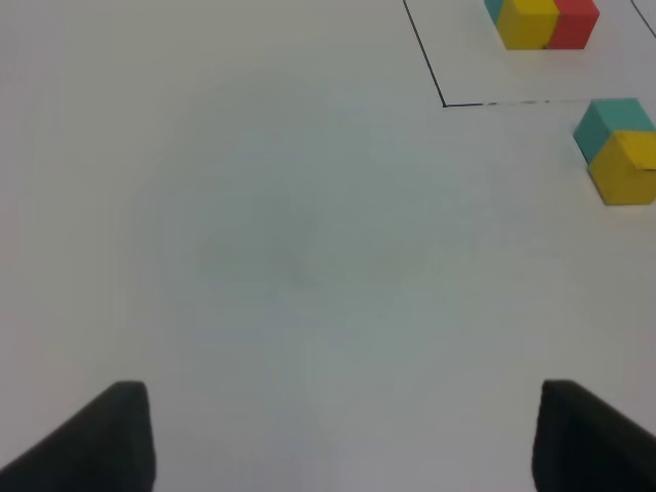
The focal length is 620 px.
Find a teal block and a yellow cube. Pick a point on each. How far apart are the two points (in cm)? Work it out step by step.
Teal block: at (607, 117), depth ≈ 47.6 cm
Yellow cube: at (527, 23), depth ≈ 55.4 cm
Offset across the image ≈ 10.5 cm
Depth offset = 55.4 − 47.6 = 7.8 cm
Distance = √(offset across the image² + depth offset²) = √(10.5² + 7.8²) = 13.1 cm
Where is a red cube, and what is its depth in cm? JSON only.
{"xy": [579, 14], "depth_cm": 55.1}
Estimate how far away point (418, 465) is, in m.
0.341
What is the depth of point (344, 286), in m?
0.409
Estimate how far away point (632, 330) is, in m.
0.403
